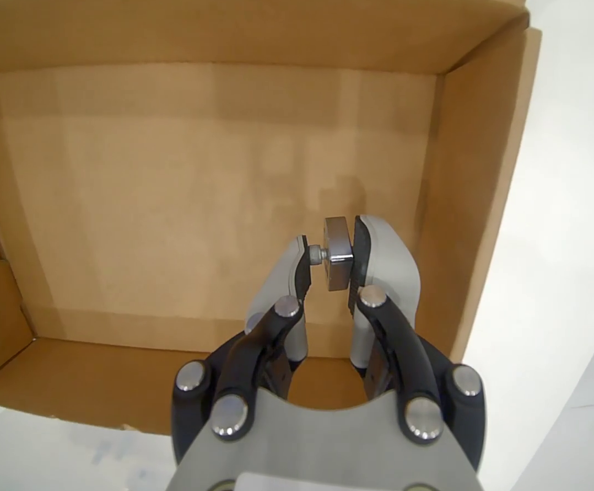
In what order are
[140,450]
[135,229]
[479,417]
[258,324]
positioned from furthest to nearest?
[140,450]
[135,229]
[258,324]
[479,417]

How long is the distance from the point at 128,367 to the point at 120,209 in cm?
11.6

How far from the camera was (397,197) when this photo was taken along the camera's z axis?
0.158 m

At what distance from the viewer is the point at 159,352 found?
213 mm

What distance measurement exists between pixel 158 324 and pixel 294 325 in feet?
0.539

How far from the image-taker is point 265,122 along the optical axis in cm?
15.0

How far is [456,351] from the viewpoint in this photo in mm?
120

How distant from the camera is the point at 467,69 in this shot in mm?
110

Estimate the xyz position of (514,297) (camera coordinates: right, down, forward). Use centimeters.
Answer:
(16.7, 4.0, 18.2)

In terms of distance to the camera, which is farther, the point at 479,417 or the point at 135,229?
the point at 135,229

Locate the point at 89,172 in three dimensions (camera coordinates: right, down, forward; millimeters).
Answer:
(-130, -46, 170)

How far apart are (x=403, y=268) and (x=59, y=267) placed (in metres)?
0.237

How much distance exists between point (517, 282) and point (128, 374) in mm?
293

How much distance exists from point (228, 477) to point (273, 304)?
48 millimetres

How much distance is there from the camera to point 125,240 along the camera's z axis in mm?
186

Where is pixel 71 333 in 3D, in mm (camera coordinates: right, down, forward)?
(-181, 71, 218)

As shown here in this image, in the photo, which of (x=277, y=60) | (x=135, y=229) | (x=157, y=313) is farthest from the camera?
(x=157, y=313)

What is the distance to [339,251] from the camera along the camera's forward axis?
117 mm

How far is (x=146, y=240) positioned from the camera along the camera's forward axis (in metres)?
0.184

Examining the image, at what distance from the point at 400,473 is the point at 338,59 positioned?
159 mm

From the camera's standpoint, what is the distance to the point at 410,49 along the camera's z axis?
0.356ft

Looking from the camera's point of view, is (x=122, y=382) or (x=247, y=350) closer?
(x=247, y=350)

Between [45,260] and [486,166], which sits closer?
[486,166]
